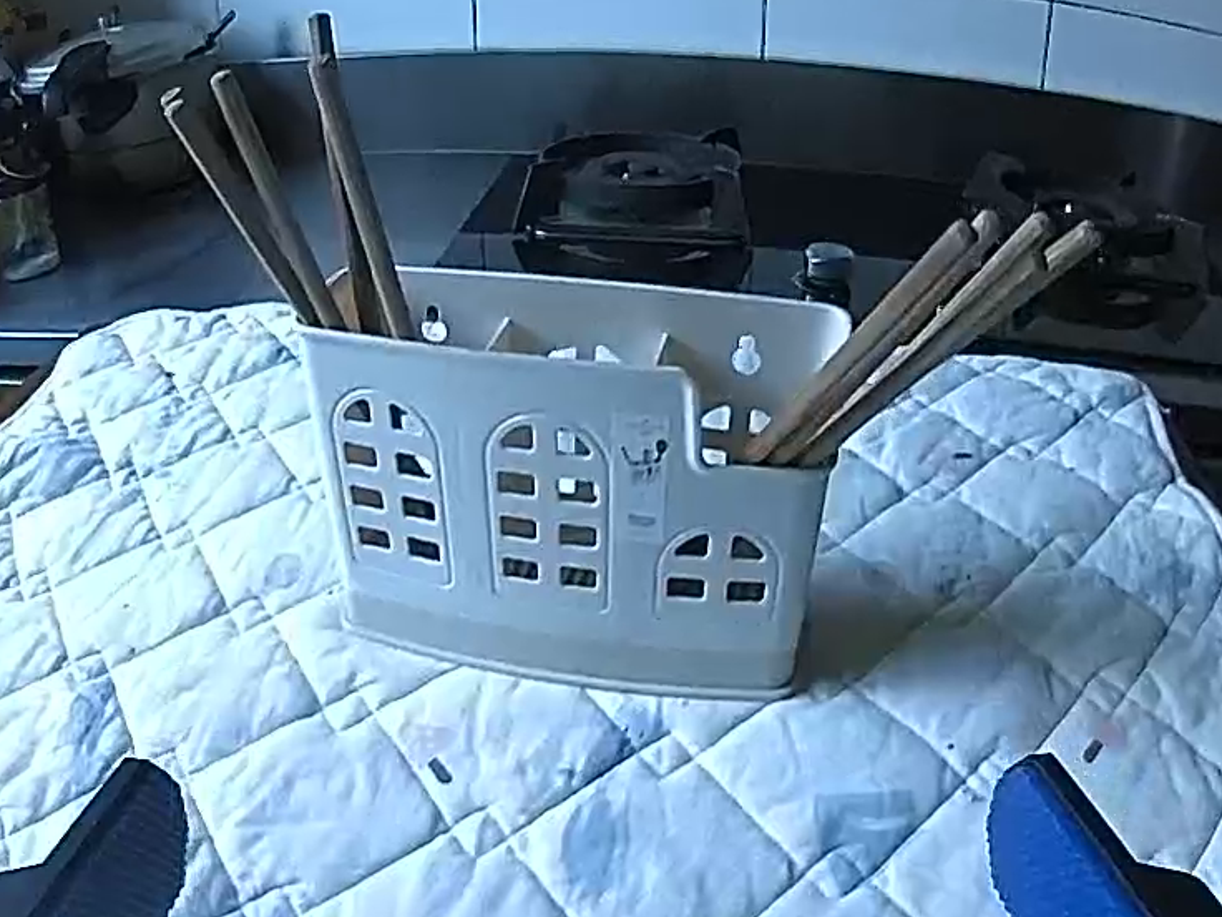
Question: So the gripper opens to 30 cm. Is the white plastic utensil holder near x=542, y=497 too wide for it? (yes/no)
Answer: no

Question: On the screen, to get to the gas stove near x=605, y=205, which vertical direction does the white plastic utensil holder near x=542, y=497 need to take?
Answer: up

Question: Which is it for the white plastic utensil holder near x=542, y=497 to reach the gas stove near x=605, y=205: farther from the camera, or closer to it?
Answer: farther

